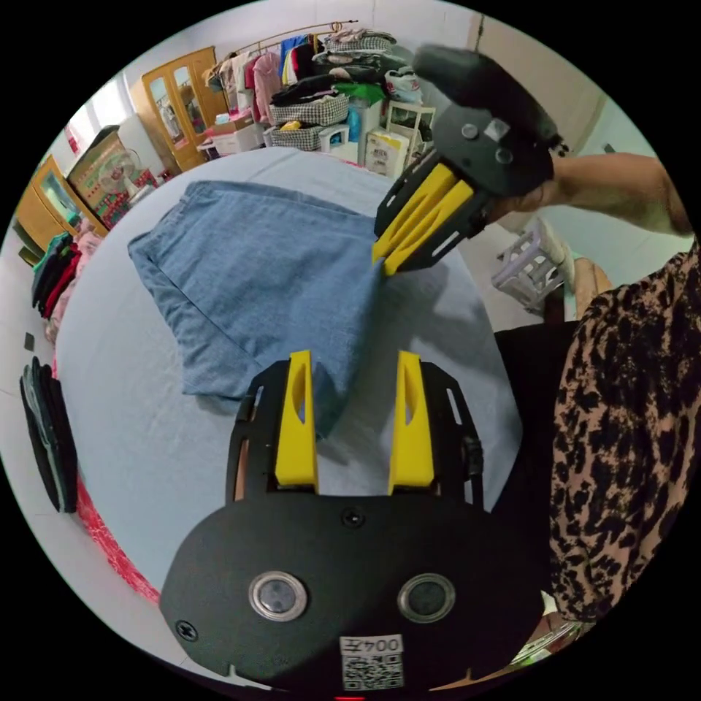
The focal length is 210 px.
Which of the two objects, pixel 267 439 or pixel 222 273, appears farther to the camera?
pixel 222 273

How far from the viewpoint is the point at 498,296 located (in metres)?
1.140

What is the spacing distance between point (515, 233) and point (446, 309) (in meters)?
1.946

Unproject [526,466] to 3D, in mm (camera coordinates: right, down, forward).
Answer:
(254, 159, 213)

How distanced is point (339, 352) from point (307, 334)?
4.5cm

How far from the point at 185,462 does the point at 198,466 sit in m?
0.024

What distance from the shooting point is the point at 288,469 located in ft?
0.209

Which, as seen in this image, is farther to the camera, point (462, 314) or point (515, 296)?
point (515, 296)

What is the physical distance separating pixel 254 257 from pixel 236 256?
0.031 metres

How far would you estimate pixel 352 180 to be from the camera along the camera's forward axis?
333mm

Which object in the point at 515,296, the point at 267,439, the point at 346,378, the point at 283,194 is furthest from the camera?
the point at 515,296

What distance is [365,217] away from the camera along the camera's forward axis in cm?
29.3

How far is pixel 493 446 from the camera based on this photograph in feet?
0.761

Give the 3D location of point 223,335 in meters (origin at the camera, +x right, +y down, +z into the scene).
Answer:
(-0.170, -0.029, 0.237)

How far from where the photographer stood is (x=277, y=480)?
0.202 feet

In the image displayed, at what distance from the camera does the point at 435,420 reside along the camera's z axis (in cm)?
8.0

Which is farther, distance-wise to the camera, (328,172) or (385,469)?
(328,172)

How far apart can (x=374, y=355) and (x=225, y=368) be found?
18.5 cm

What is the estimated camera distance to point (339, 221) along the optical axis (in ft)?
0.932

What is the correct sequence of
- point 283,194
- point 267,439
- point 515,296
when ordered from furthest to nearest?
point 515,296 → point 283,194 → point 267,439

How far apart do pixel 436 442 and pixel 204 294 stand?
1.078 feet

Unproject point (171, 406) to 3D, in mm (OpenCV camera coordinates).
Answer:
(-264, 70, 225)

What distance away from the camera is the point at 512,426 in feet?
0.788
